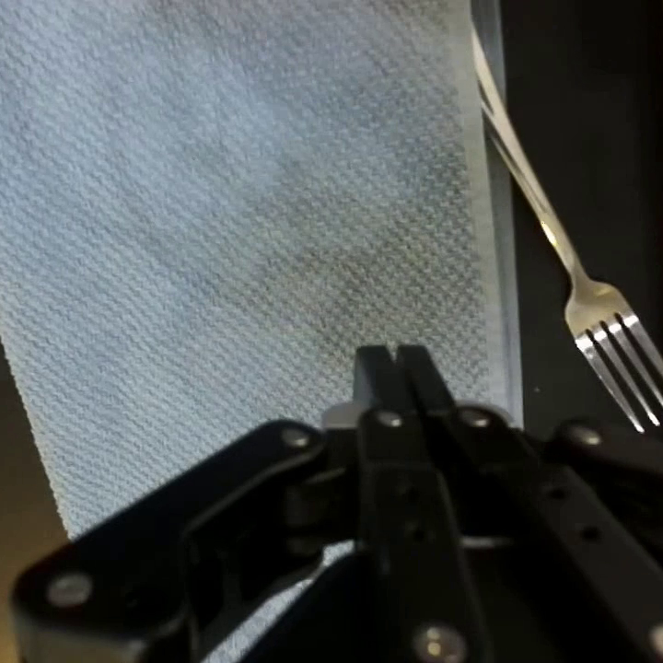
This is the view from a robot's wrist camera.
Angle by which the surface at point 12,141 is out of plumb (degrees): 88
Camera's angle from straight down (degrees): 21
